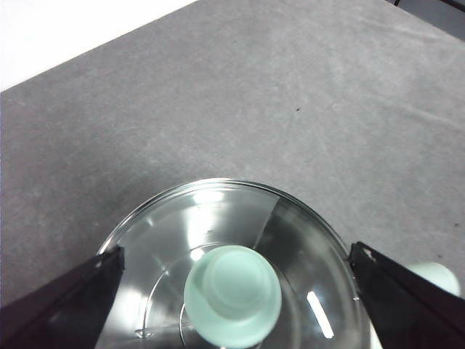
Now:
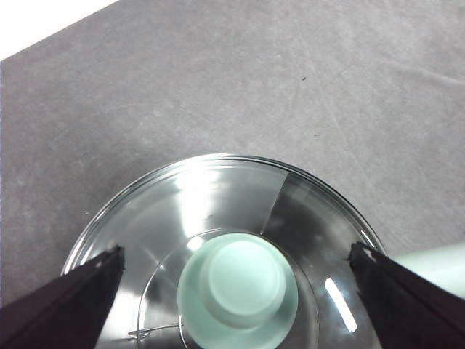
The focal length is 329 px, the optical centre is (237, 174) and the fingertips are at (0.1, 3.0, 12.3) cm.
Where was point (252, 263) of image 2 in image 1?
[246, 268]
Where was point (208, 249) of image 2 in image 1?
[210, 256]
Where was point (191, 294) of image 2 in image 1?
[195, 291]
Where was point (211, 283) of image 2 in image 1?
[212, 282]
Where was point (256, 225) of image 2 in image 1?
[250, 240]
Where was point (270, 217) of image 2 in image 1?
[262, 234]
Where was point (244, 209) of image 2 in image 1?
[240, 226]
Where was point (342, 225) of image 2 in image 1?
[323, 245]
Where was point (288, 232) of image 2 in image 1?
[276, 247]
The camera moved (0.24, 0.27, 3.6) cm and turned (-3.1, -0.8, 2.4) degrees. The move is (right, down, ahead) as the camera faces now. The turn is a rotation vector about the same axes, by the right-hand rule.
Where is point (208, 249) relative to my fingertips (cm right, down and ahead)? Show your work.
In image 1: (210, 256)
Lens distortion: small, but the point shifts too little to triangulate reliably
Depth ≈ 12.8 cm
Right of the camera = (x − centre x) × depth / focal length = (208 − 237) × 12.8 / 329 = -1.1 cm
Down from the camera = (y − centre y) × depth / focal length = (249 − 174) × 12.8 / 329 = 2.9 cm
From the fingertips = (right, down, depth) − fingertips = (-1.1, 2.9, 12.8) − (0.1, 3.0, 12.3) = (-1.2, -0.1, 0.5) cm
Would closing now pinch that exact spot? yes
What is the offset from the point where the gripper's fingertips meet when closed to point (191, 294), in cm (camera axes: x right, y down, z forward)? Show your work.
In image 1: (195, 291)
Lens distortion: small
Corrected for the turn = (195, 291) rotated by (3.1, 0.8, -2.4) degrees = (205, 273)
Shift in y = 273 − 294 = -21 px
Pixels from centre = 273 − 174 = 99 px
Depth = (focal length × move down − pixels from centre × move ahead) / shift = (329 × 0.27 − 99 × 3.6) / (-21) = (88.83 − 356.4) / (-21) = -267.57 / (-21) = 12.7 cm
Right of the camera = (x − centre x) × depth / focal length = (191 − 237) × 12.7 / 329 = -1.8 cm
Down from the camera = (y − centre y) × depth / focal length = (294 − 174) × 12.7 / 329 = 4.6 cm
From the fingertips = (right, down, depth) − fingertips = (-1.8, 4.6, 12.7) − (0.1, 3.0, 12.3) = (-1.9, 1.6, 0.4) cm
Would closing now pinch that exact spot? maybe
